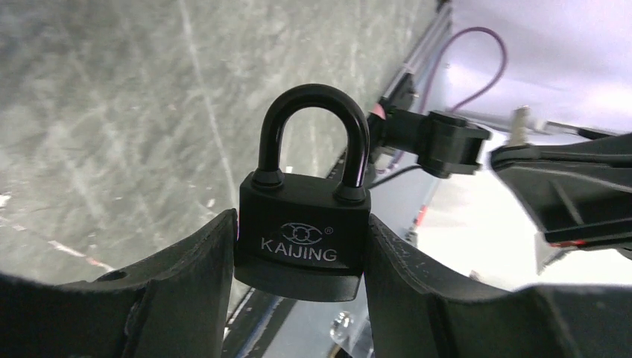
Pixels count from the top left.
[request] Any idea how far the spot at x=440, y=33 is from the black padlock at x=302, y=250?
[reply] It's about 63.1 centimetres.
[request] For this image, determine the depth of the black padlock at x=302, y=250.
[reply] 12.7 centimetres or so.
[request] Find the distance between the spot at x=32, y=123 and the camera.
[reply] Somewhere near 17.2 centimetres.
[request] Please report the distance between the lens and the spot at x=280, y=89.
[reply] Depth: 31.7 centimetres.
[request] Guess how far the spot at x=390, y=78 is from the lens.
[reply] I'd estimate 51.1 centimetres.
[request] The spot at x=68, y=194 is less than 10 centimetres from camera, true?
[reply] nope
